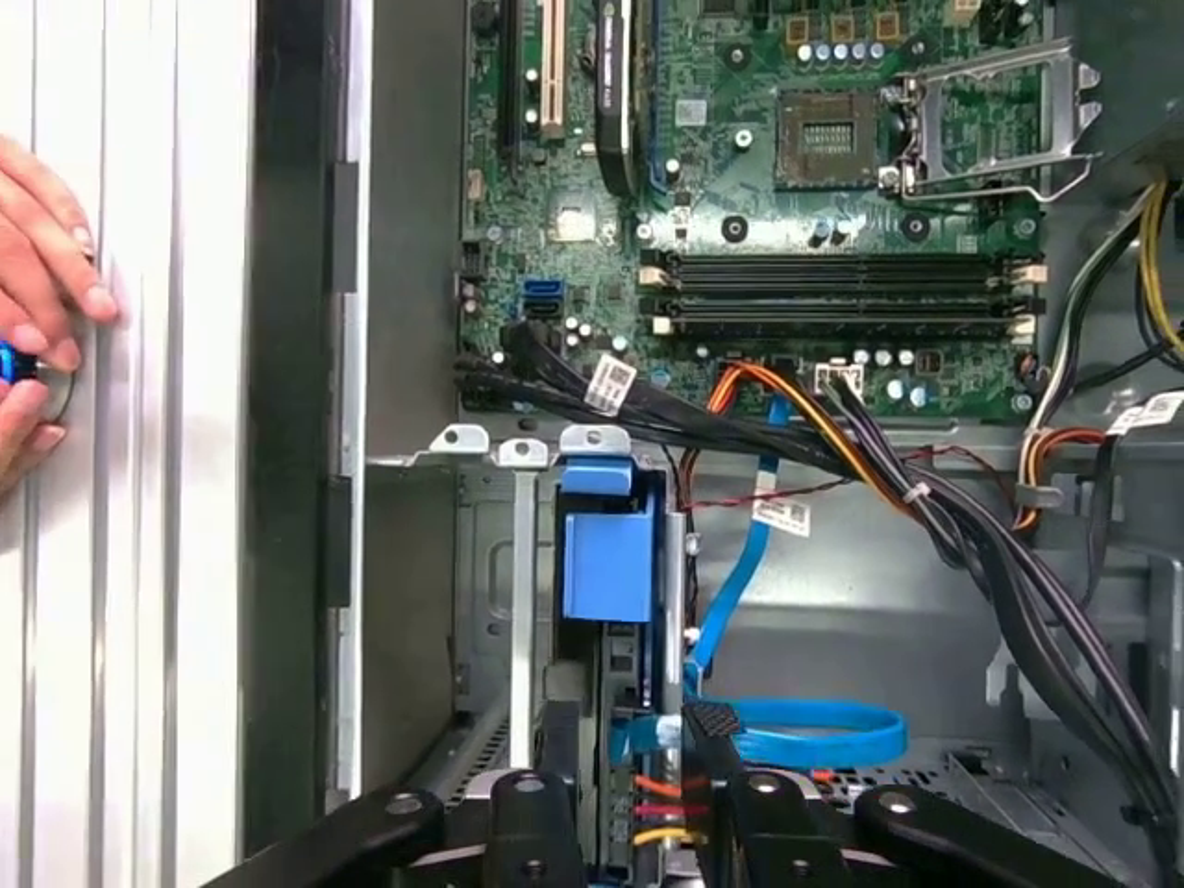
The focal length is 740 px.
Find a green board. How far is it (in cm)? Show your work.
Location: (544, 221)
Opposite edges: (465, 195), (1037, 212)
Span in pixels = √((1037 − 465)² + (212 − 195)²) = 572 px
True span ≈ 24.5 cm
Depth = focal length × true span ÷ span in pixels = 740 × 24.5 ÷ 572 = 31.7 cm
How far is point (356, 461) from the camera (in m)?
0.179
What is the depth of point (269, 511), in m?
0.174
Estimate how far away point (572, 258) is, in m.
0.326
